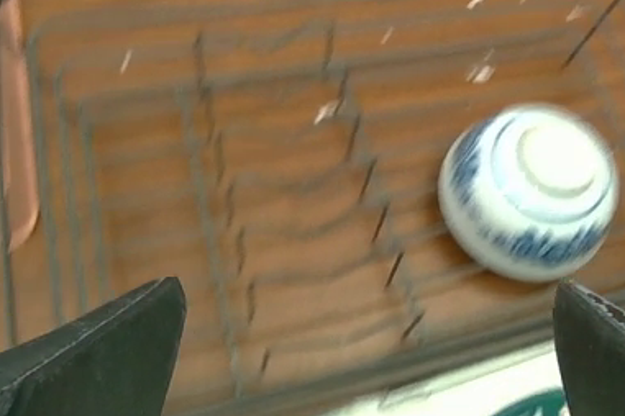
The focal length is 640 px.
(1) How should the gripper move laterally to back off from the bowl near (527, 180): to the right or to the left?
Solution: left
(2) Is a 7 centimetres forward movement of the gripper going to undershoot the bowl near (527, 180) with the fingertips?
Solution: yes
